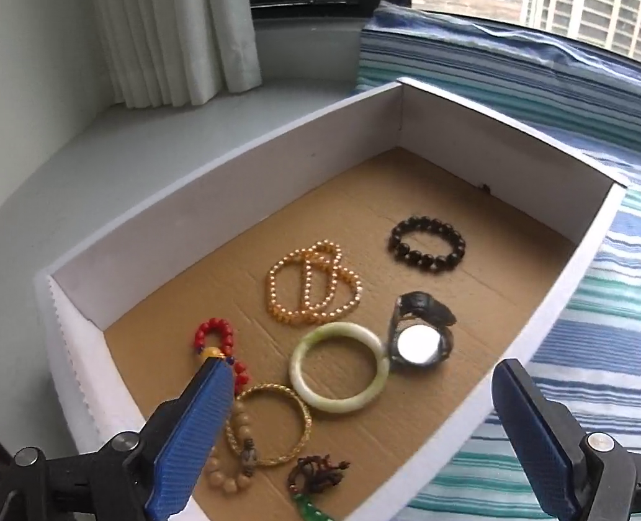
Question: how far is point (372, 194) from the green pendant at pixel (316, 513) in real life
[meters] Number only.
Answer: 0.343

Question: What's the depth to the white box at pixel (215, 186)? [meters] Number only.
Answer: 0.360

Question: depth of the green pendant at pixel (316, 513)
[meters] Number only.
Answer: 0.225

Question: Say the depth of the watch at pixel (421, 338). [meters] Number only.
Answer: 0.295

